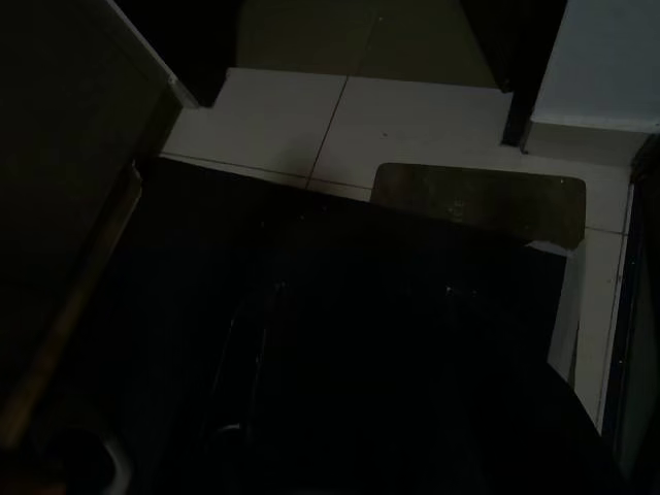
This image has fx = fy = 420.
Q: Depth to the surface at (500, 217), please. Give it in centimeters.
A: Looks like 73.7 centimeters.
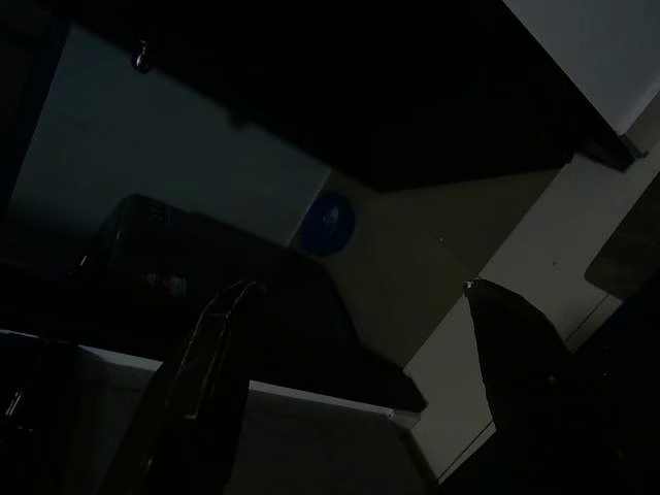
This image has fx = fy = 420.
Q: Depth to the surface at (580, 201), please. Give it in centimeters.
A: Looks like 90.4 centimeters.
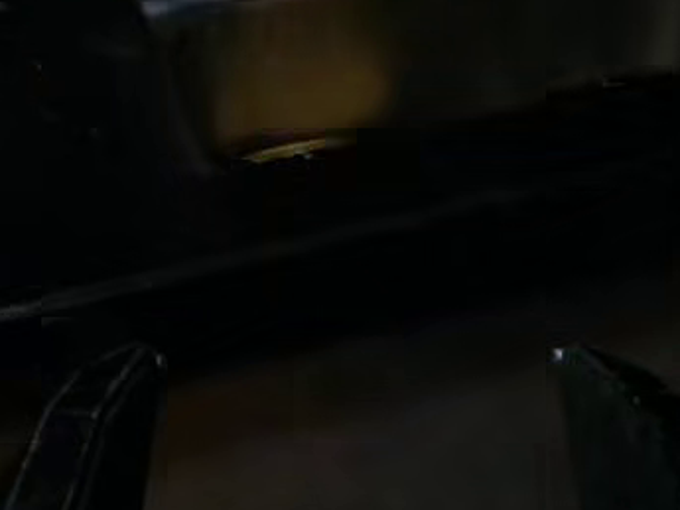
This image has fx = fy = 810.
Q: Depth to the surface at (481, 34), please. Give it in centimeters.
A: Looks like 70.9 centimeters.
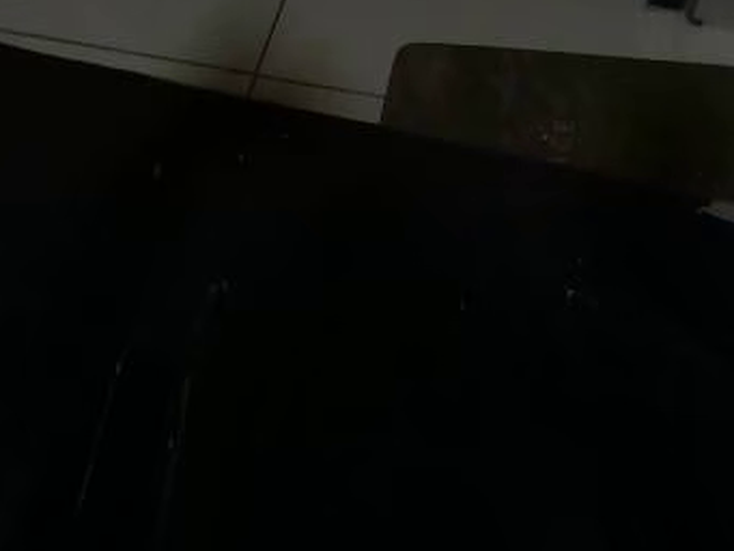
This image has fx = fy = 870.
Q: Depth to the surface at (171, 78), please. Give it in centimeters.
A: Looks like 86.6 centimeters.
